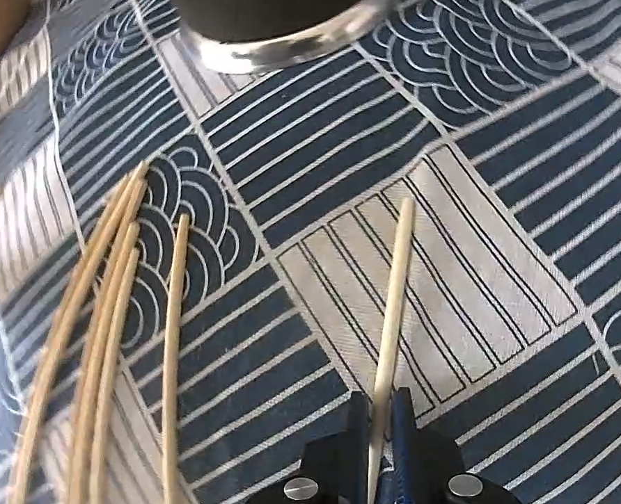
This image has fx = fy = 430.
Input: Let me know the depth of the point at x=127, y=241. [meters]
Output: 0.167 m
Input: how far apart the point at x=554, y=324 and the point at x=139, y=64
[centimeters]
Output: 22.8 cm
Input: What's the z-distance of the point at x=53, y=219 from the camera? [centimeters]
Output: 19.2 cm
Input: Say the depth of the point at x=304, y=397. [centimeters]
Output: 13.2 cm
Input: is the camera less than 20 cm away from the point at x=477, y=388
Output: yes
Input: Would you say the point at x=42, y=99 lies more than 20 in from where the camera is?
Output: no
